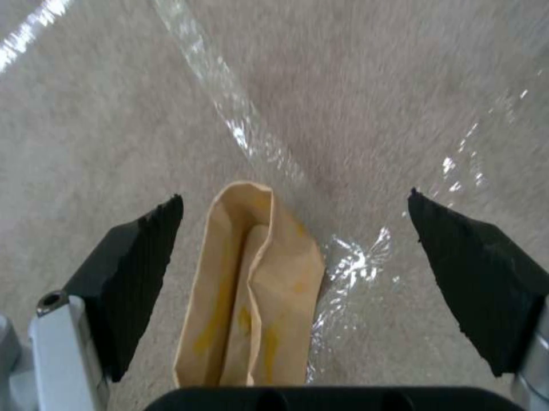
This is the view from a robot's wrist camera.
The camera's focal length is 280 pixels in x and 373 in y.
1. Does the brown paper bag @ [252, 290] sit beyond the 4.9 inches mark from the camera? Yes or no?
Yes
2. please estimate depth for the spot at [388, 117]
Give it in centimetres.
Depth: 36.0 centimetres.
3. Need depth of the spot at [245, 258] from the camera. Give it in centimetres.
32.1 centimetres, roughly.
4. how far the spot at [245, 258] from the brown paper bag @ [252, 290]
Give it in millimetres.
About 43 millimetres.
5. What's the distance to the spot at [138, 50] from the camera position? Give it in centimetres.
Depth: 46.8 centimetres.
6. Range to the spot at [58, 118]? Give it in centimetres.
Roughly 46.6 centimetres.
